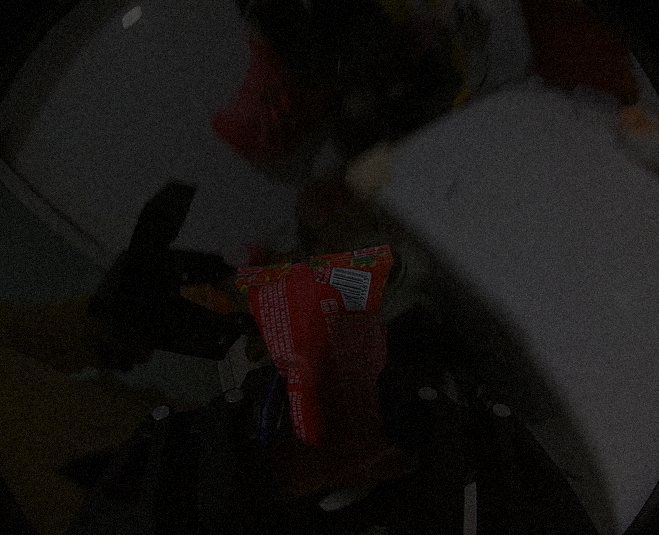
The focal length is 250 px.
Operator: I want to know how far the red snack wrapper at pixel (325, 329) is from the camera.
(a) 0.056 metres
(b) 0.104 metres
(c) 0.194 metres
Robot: b
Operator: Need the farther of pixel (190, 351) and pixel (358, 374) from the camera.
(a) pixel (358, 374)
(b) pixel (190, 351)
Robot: b
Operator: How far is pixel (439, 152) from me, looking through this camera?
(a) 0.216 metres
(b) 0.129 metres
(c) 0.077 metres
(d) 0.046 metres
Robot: a
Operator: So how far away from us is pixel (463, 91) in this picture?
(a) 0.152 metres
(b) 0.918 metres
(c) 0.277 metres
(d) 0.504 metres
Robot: d
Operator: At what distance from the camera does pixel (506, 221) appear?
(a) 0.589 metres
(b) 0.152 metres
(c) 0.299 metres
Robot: b
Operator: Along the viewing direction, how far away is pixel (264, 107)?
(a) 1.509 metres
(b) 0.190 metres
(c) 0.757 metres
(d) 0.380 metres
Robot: c
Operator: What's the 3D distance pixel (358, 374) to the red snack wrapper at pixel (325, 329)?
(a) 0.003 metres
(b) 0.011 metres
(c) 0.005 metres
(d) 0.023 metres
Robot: d
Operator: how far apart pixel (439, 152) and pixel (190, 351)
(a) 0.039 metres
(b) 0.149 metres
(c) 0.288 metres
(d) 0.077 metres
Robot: c
